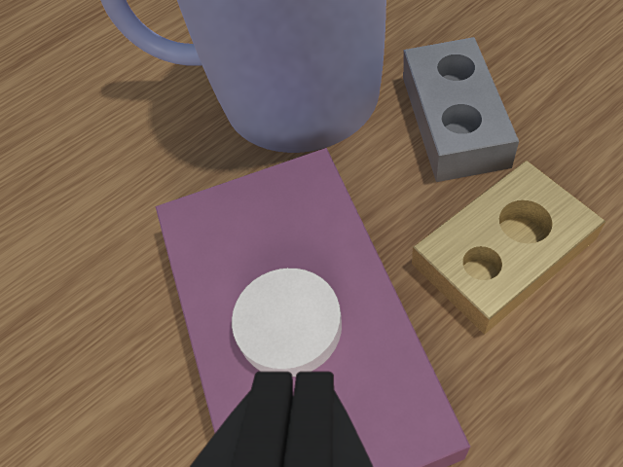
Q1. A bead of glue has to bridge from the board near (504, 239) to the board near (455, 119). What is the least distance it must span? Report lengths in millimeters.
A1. ~7 millimetres

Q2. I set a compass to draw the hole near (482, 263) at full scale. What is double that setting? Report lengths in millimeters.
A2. ~14 millimetres

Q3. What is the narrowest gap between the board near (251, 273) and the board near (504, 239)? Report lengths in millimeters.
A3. ~14 millimetres

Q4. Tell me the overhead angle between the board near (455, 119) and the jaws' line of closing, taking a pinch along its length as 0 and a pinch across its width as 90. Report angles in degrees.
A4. ~80°

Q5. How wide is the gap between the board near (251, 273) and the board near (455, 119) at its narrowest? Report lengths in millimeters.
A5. ~40 millimetres

